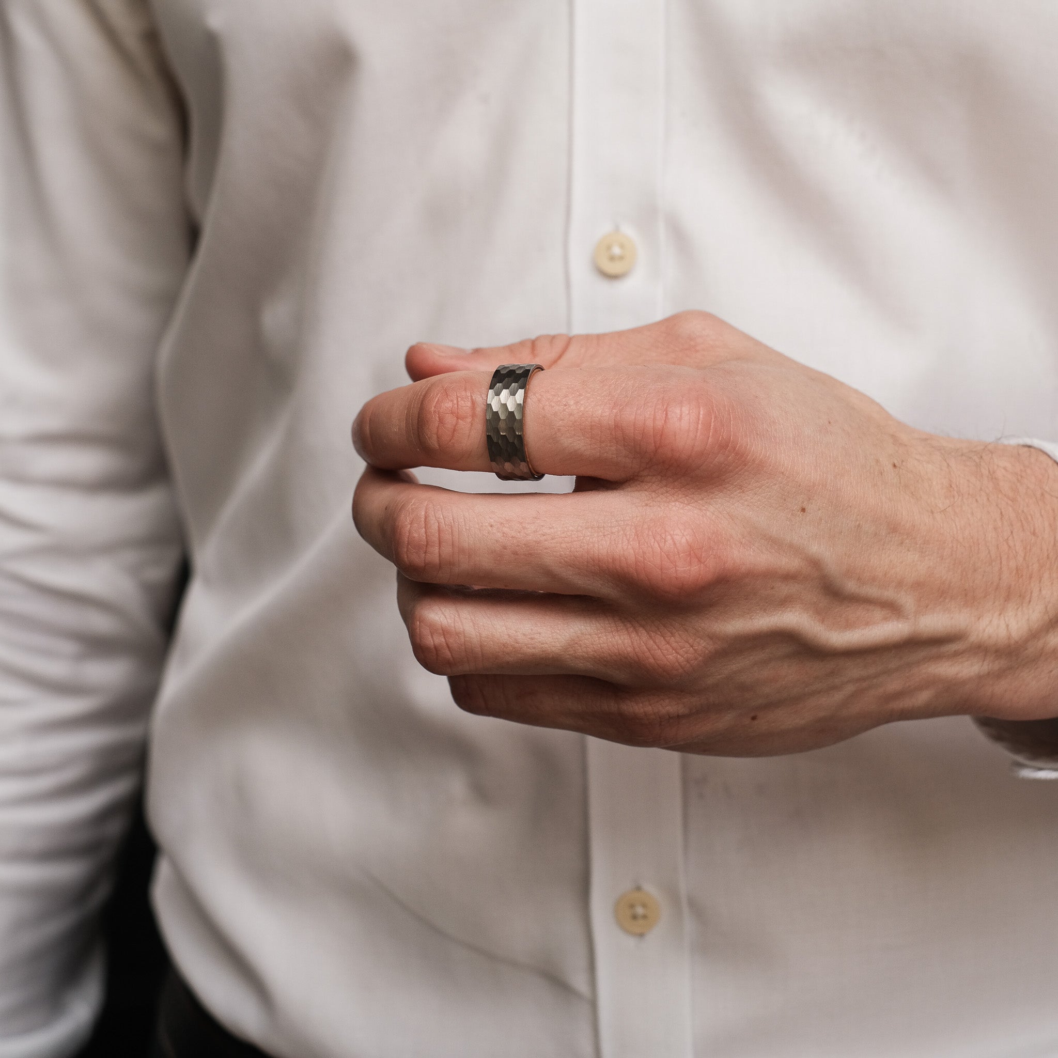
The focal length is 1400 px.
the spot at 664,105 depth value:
34.8 cm
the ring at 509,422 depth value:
26.4 cm
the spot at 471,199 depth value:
36.4 cm
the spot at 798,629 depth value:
27.9 cm
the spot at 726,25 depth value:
33.9 cm
